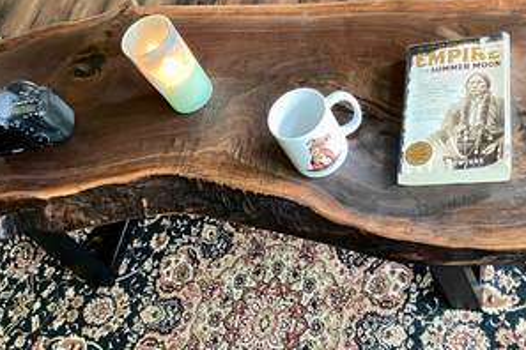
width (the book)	0.134 meters
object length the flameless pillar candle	0.146 meters
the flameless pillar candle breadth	0.070 meters
